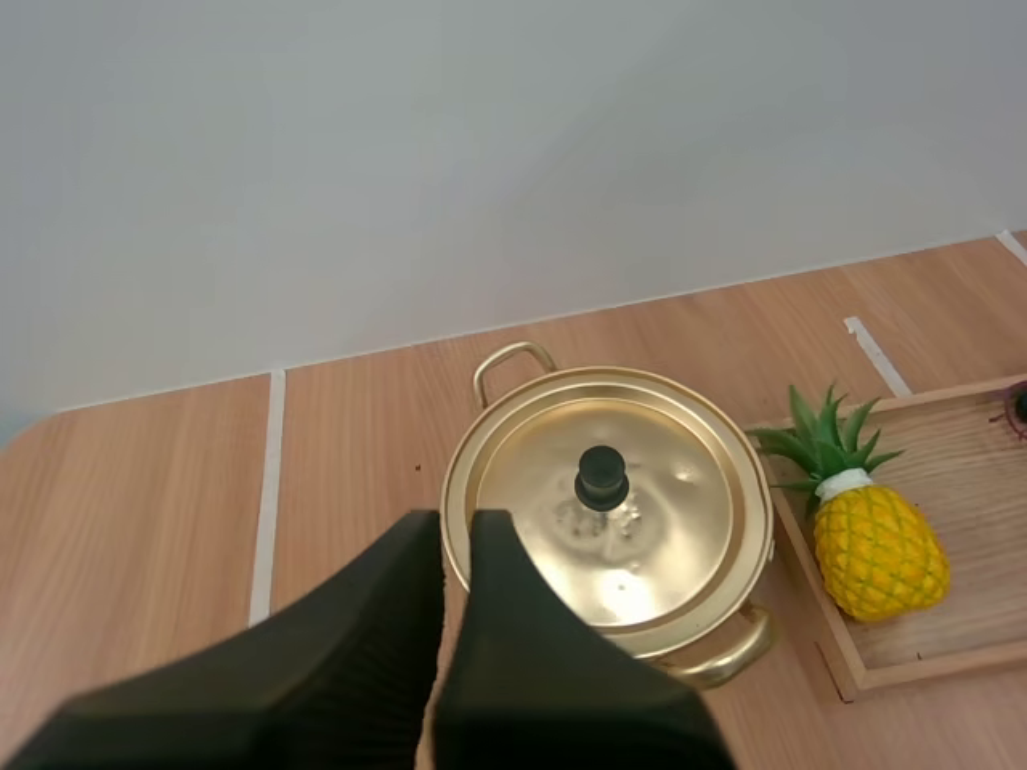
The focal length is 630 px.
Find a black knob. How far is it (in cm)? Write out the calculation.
Pixel: (604, 477)
Edge pixels: (601, 445), (601, 512)
Span in pixels = 512 - 445 = 67 px
True span ≈ 3.5 cm
Depth = focal length × true span / span in pixels = 630 × 3.5 / 67 = 32.9 cm
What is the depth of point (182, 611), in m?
0.38
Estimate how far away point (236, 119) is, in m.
0.34
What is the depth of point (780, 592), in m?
0.36
